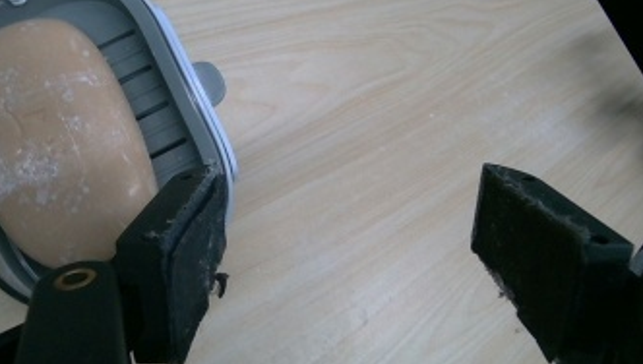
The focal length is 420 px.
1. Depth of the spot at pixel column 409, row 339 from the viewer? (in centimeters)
Its depth is about 24.6 cm.
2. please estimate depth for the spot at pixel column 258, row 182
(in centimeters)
It's roughly 22.9 cm from the lens.
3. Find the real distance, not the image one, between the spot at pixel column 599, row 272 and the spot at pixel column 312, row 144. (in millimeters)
approx 194 mm
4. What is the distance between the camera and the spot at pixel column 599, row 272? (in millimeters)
Looks like 68 mm.
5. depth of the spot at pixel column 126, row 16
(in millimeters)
Somewhere near 164 mm.
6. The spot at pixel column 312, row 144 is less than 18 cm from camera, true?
no
